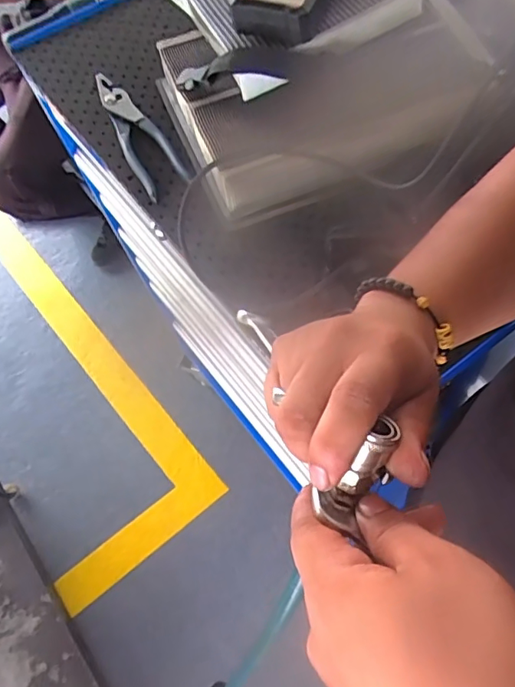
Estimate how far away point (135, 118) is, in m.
0.575
